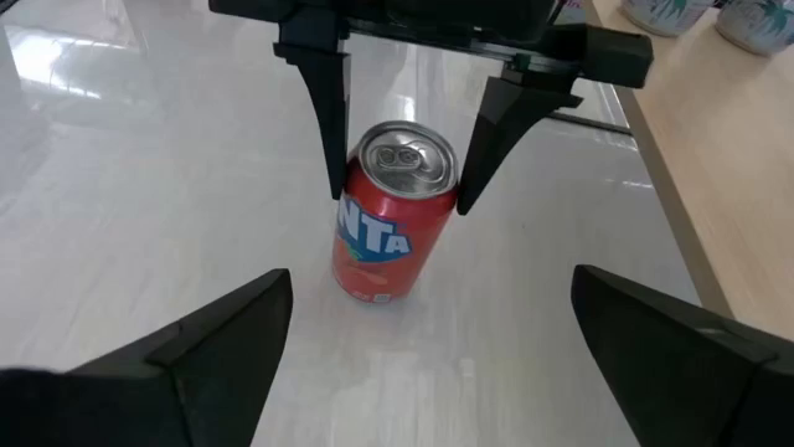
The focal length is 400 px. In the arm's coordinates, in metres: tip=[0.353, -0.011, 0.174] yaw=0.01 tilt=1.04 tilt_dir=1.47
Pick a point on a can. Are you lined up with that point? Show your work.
Can: at (398, 198)
Spot straight below the gripper: (357, 426)
Gap right in the image ≈ 0.001 m
Gap up in the image ≈ 0.083 m
Image right, in the arm's axes = (cos(yaw), sin(yaw)) = (cos(0.01), sin(0.01)) = (1.000, 0.010)
Image up, in the arm's axes = (-sin(yaw), cos(yaw)) = (-0.010, 1.000)
Move = gap right * image right + gap up * image up = 0.001 * (1.000, 0.010) + 0.083 * (-0.010, 1.000) = (0.000, 0.083) m
Target = tip + move = (0.353, -0.011) + (0.000, 0.083) = (0.353, 0.072) m
Distance to move = sqrt(0.000^2 + 0.083^2) = 0.083 m
Lined up (within 0.02 m)? 0.083 >= 0.02, so no
